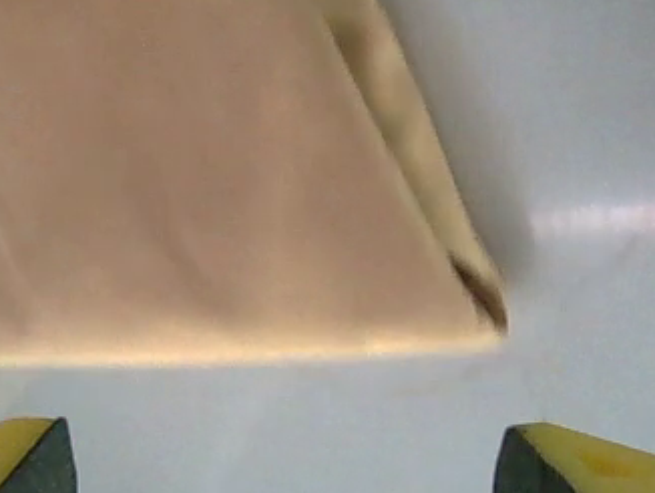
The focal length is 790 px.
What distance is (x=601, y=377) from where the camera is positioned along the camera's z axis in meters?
0.167

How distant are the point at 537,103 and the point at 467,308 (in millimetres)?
47

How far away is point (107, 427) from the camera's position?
0.269 meters

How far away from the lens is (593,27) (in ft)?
0.407

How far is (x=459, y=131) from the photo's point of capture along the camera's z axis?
0.476 ft

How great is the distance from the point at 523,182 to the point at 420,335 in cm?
4.2

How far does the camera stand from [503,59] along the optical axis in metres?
0.133

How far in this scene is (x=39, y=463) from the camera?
8.3cm

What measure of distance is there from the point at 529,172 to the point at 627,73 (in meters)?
0.025

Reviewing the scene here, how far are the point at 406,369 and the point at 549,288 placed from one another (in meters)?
0.045

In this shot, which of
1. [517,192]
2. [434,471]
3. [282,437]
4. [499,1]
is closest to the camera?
[499,1]

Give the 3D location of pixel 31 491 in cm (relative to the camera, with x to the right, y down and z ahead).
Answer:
(-3.1, 2.5, 8.2)

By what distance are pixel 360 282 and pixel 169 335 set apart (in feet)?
0.201

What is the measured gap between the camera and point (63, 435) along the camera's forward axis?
9.1cm

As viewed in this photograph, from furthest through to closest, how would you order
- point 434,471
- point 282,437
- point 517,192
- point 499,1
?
point 282,437, point 434,471, point 517,192, point 499,1

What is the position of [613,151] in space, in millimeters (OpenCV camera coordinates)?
(48, -16, 135)

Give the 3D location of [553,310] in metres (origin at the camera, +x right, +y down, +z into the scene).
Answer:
(0.044, 0.012, 0.161)

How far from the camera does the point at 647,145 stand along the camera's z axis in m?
0.132

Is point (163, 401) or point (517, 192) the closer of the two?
point (517, 192)

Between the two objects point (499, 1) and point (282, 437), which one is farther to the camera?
point (282, 437)

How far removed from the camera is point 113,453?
277 mm
